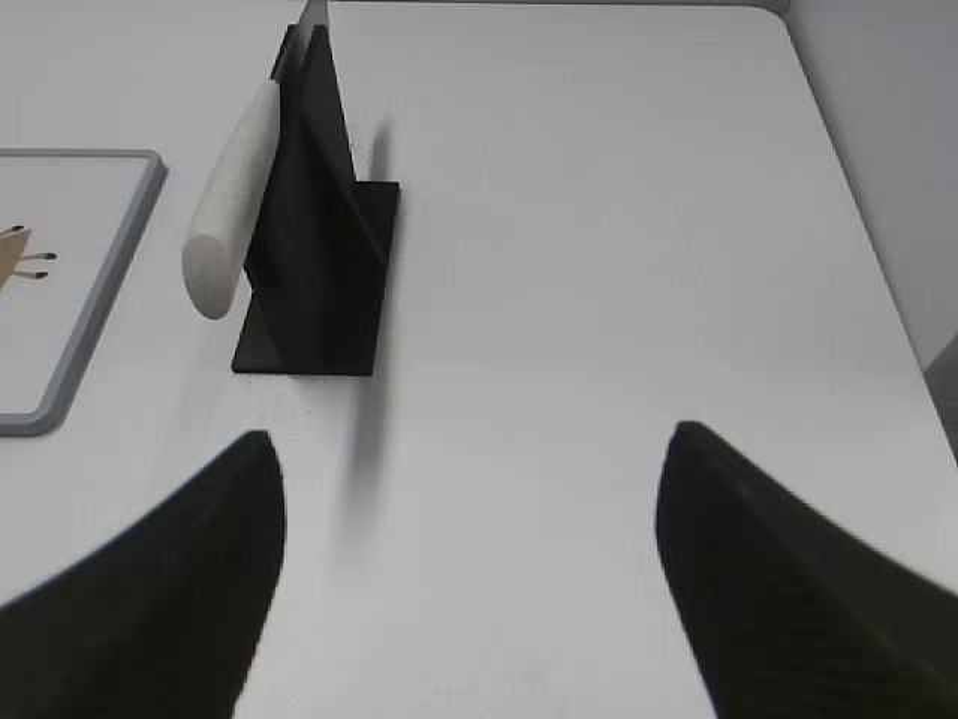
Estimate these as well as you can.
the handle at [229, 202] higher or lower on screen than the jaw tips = higher
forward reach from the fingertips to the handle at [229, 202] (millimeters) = 184
